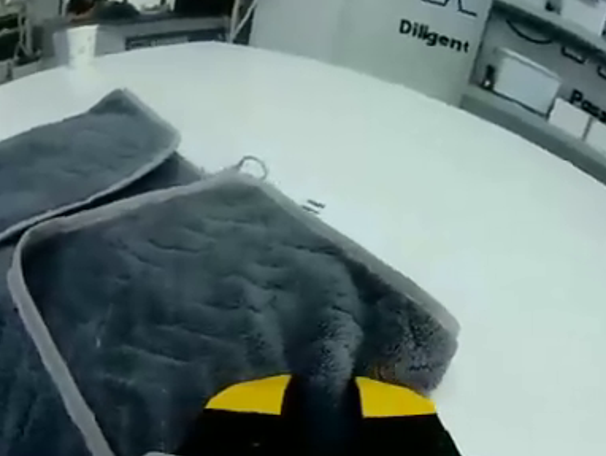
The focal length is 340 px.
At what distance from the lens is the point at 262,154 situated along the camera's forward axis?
11.51 inches

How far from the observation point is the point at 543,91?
1437 mm

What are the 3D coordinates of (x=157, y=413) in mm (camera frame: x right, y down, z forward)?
(-48, 61, 91)

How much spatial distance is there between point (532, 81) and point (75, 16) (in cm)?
346.1

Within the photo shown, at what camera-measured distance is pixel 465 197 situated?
297 millimetres

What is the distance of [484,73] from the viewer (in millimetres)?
1670

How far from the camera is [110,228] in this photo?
0.148 m

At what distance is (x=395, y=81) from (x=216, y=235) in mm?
2412

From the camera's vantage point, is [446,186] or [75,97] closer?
[446,186]

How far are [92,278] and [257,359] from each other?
0.080 meters

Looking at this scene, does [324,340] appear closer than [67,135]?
Yes

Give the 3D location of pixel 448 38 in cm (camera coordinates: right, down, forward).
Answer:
(98.9, -129.8, 188.2)

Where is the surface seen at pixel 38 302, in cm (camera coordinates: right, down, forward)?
(-11.3, 3.2, 10.8)

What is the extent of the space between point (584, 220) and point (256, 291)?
44.4 cm

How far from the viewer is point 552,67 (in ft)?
5.173

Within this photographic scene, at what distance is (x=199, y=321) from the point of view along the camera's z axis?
4.88 inches

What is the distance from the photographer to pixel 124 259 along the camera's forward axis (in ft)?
0.451

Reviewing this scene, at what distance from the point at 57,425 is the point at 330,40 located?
2.589m

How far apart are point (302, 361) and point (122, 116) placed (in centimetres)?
26.9

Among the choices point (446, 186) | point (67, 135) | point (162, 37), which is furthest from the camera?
point (162, 37)

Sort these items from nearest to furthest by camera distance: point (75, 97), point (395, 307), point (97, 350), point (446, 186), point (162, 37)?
point (97, 350) < point (395, 307) < point (446, 186) < point (75, 97) < point (162, 37)

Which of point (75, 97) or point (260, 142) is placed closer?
point (260, 142)

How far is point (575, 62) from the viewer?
57.73 inches
